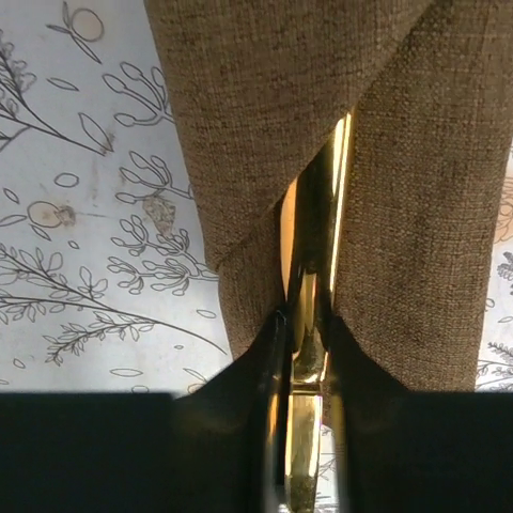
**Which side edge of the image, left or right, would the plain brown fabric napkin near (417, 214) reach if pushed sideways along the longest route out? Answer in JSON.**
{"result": "left"}

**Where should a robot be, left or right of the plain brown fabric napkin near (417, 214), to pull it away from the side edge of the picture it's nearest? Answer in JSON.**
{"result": "left"}

